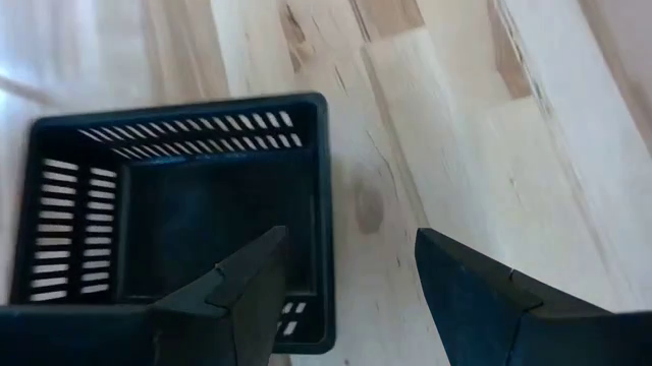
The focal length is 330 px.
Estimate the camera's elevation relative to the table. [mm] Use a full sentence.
The lens's height over the table is 196mm.

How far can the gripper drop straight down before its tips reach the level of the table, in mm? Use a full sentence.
The fingertips are 85mm off the table.

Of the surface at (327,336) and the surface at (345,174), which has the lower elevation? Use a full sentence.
The one that's lower is the surface at (345,174).

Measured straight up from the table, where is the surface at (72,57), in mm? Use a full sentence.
Relative to the table, the height of the surface at (72,57) is 0mm.

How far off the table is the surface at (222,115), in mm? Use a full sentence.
The surface at (222,115) is 47mm above the table.

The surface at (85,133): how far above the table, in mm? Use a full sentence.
Measured up from the table, the surface at (85,133) is at 44mm.

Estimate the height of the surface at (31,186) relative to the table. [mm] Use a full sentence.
The surface at (31,186) is 53mm above the table.

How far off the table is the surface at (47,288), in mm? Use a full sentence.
Measured up from the table, the surface at (47,288) is at 42mm.

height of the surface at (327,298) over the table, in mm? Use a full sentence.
The surface at (327,298) is 55mm above the table.

